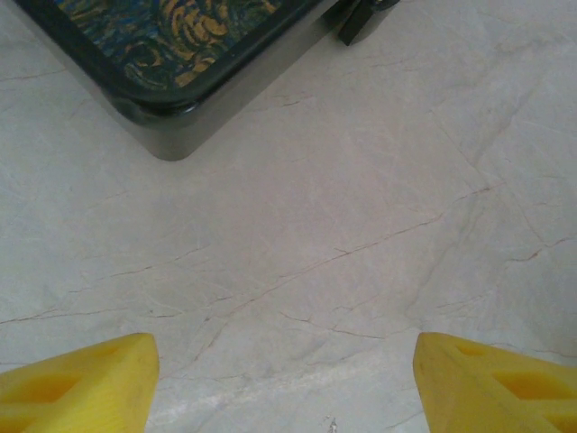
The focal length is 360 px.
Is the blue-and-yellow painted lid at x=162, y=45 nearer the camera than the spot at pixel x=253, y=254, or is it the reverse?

The blue-and-yellow painted lid at x=162, y=45.

